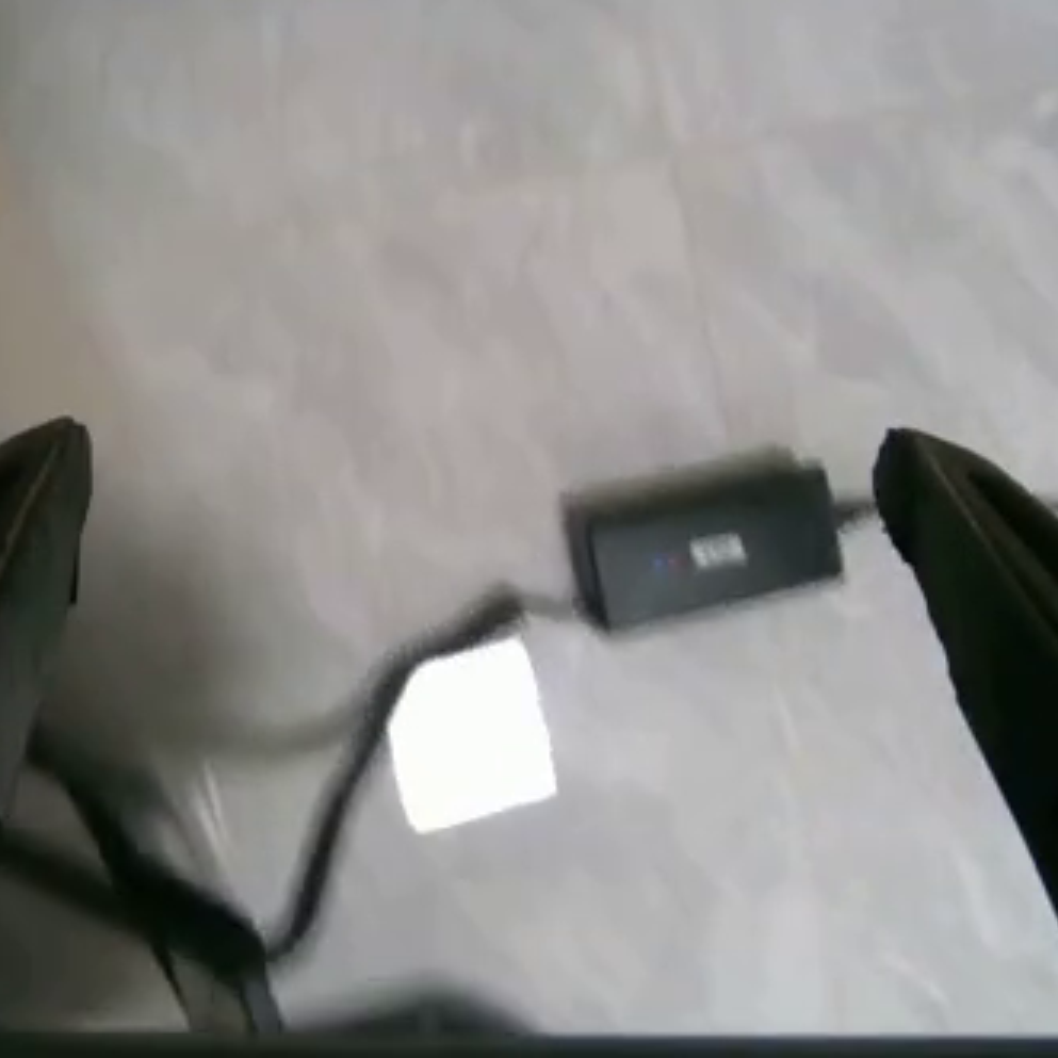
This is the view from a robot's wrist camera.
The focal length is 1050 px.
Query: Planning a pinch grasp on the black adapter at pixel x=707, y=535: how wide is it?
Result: 0.108 meters
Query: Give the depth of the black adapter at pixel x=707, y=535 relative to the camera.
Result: 0.806 meters
